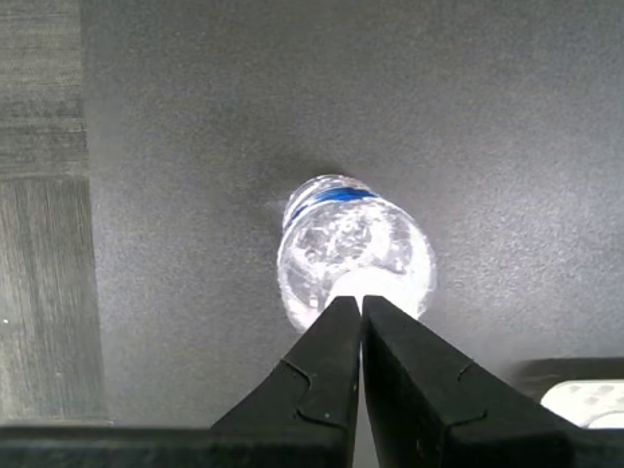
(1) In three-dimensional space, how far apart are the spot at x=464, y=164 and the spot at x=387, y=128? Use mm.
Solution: Somewhere around 59 millimetres.
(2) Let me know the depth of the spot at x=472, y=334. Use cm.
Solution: The camera is 38.3 centimetres from the spot at x=472, y=334.
